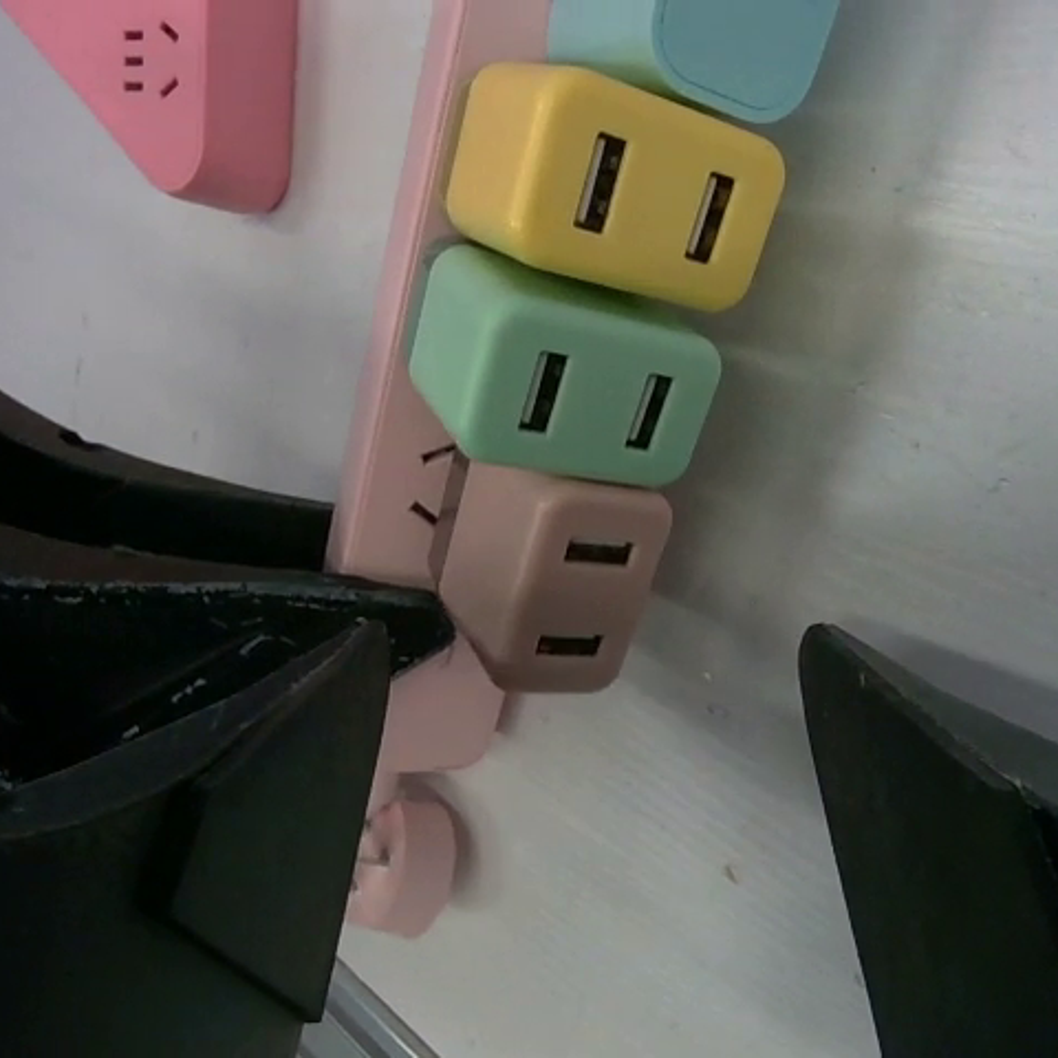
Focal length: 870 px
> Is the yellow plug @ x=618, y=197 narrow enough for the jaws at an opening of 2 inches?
yes
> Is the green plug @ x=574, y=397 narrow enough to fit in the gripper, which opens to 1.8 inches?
yes
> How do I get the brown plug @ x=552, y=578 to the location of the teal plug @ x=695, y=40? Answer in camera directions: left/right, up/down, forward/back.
0.8 inches to the right / 2.9 inches up / 0.9 inches back
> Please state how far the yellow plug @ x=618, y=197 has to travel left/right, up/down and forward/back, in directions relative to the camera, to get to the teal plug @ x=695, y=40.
0.4 inches to the right / 0.8 inches up / 0.0 inches back
